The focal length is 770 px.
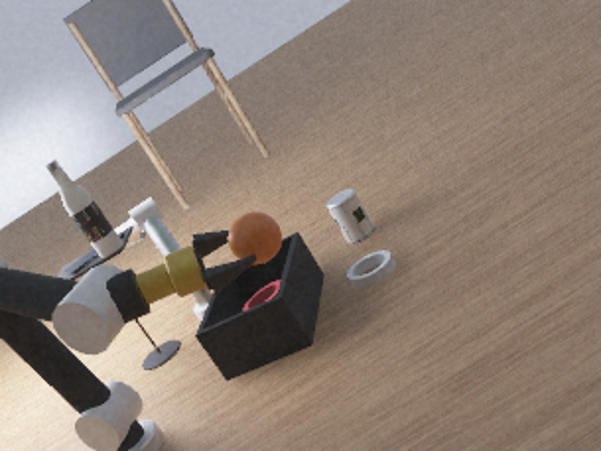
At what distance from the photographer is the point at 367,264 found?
1.658 meters

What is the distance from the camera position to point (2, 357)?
2608mm

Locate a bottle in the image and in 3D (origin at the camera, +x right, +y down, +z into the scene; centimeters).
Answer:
[85,211], at (-46.1, -3.0, 164.0)

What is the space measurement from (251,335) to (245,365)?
0.072m

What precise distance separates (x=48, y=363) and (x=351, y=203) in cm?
77.2

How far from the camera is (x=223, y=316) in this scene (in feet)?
5.360

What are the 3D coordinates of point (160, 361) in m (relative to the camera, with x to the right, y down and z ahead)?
(-0.332, 0.323, 1.797)

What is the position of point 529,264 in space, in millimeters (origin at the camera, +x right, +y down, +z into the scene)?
(385, 69, 1339)

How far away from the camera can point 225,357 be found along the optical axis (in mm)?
1519

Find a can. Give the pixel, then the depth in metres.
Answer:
(351,215), 1.789 metres

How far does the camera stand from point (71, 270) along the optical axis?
66.96 inches

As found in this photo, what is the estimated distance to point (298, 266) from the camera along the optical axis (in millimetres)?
1618

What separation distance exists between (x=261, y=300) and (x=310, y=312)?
0.128m

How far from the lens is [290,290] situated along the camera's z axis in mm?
1511

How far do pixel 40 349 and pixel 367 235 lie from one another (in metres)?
0.796

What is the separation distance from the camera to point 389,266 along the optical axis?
1584mm
